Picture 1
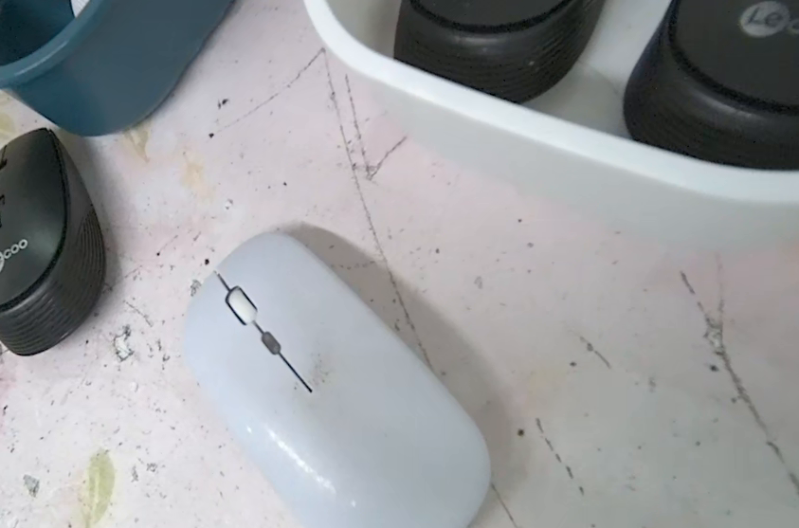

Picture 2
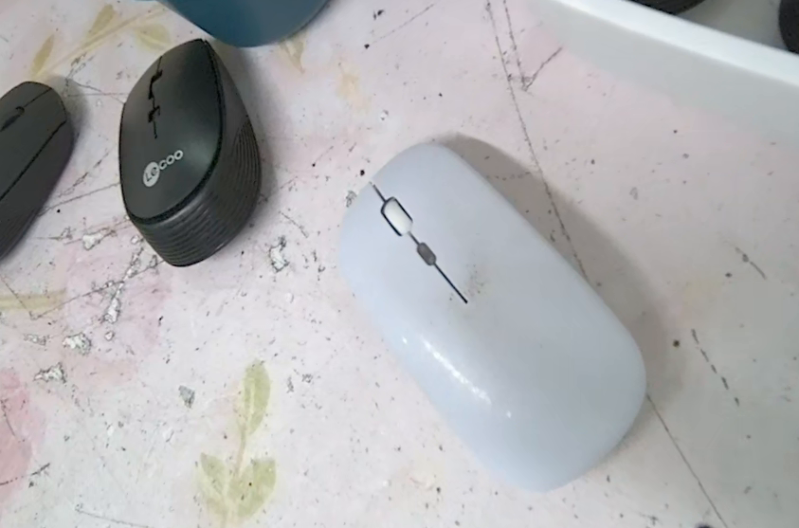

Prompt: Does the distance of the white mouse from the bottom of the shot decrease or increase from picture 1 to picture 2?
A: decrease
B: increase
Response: B: increase

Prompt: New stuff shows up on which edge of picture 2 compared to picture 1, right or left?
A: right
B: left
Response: B: left

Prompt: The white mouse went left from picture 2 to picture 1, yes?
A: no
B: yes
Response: B: yes

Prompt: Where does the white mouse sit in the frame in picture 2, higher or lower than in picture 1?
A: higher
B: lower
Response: A: higher

